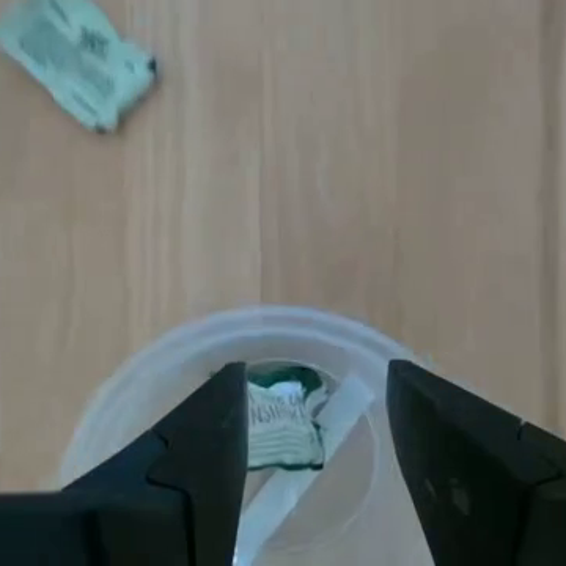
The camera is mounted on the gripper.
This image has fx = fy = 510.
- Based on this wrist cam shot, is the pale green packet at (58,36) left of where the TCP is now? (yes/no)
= Yes.
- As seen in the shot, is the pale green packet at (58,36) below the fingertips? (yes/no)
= No.
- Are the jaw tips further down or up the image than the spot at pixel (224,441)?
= Up.
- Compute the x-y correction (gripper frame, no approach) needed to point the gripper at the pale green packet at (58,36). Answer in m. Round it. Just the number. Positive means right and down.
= (-0.08, -0.08)
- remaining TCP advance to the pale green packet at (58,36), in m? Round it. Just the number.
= 0.10
